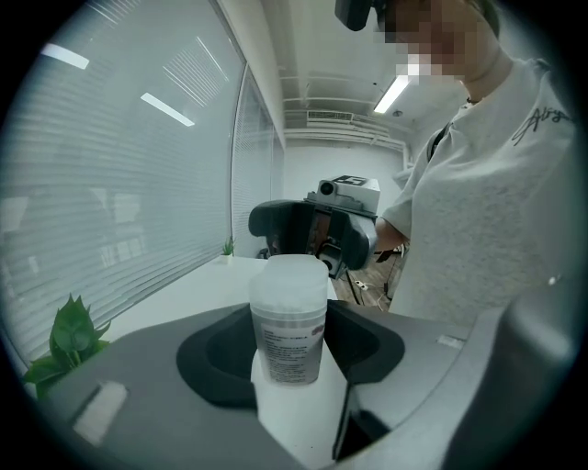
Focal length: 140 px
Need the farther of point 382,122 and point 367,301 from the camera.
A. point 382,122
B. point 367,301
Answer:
A
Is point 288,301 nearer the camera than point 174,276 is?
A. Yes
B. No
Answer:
A
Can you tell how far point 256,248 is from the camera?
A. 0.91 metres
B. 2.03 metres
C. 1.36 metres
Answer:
C
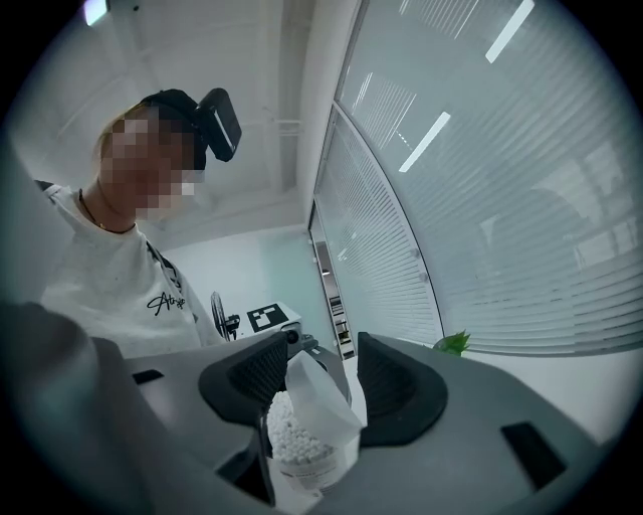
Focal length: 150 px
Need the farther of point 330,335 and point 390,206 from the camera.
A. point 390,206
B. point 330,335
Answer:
B
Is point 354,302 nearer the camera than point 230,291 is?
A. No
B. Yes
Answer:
B
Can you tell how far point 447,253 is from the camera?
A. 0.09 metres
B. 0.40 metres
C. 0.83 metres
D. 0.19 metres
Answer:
B
